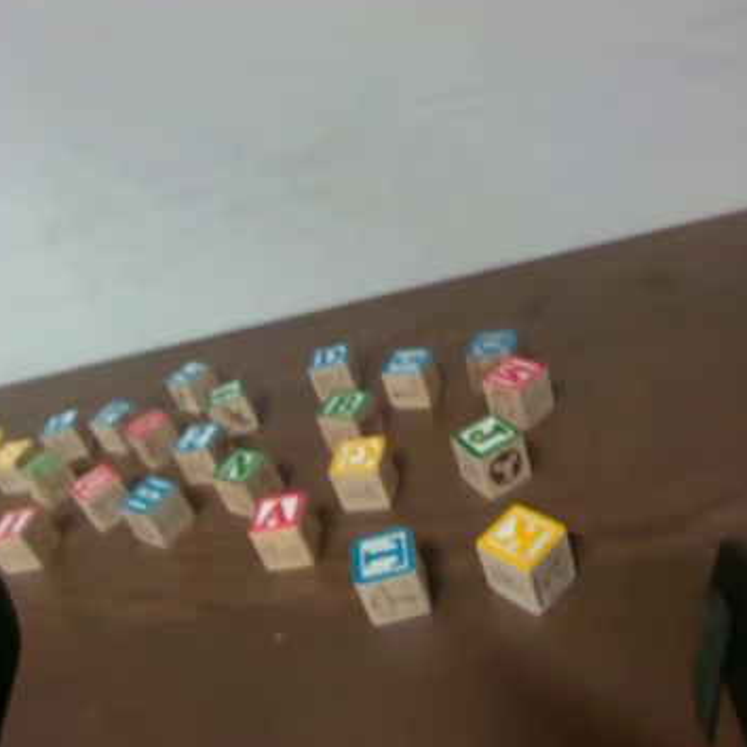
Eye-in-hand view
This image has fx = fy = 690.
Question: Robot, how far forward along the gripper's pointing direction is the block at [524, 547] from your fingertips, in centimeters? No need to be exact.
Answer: 17

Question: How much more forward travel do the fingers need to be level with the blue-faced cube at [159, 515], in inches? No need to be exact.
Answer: 11

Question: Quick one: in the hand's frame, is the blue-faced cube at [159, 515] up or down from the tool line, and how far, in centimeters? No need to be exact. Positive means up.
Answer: -19

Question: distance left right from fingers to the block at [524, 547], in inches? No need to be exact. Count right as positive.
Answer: +3

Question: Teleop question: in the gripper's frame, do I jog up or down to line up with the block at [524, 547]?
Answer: down

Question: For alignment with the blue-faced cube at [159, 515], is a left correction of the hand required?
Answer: Yes

